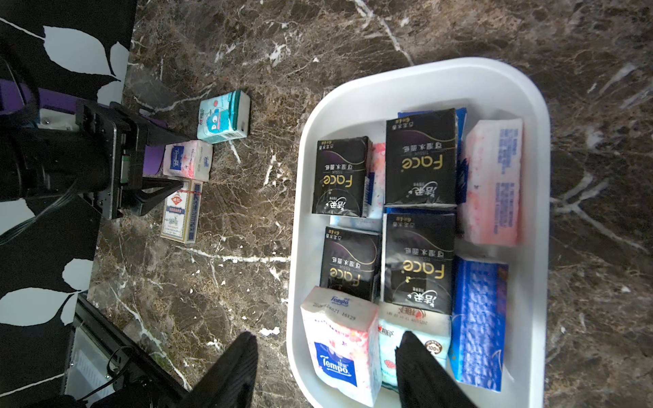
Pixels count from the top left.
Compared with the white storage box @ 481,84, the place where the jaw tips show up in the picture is lower.
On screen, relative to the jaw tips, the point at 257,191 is higher.
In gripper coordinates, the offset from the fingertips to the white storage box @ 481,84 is 10.3 centimetres to the right, 9.0 centimetres up and 10.8 centimetres forward.
